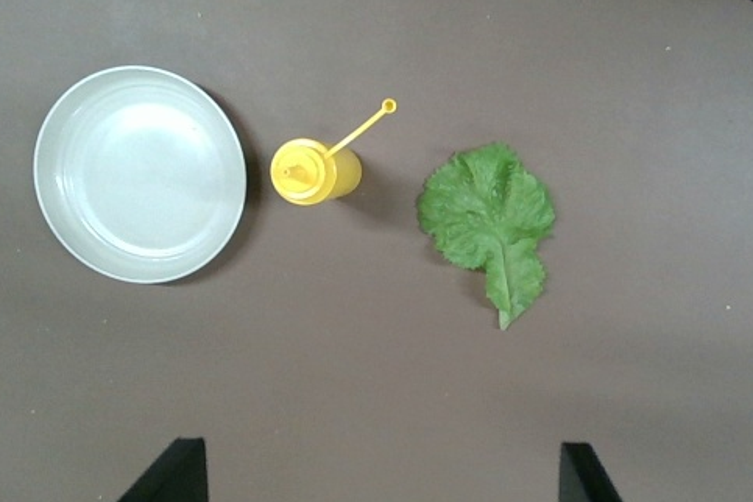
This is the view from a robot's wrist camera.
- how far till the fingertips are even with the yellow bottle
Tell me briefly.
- 27 cm in the pointing direction.
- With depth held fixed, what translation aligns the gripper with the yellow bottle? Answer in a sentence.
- Shift 7 cm left and 7 cm up.
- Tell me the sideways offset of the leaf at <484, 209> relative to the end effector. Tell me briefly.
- Around 7 cm right.
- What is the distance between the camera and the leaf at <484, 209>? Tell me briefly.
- Roughly 55 cm.
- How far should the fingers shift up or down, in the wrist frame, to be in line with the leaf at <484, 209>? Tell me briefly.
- 4 cm up relative to the gripper axis.
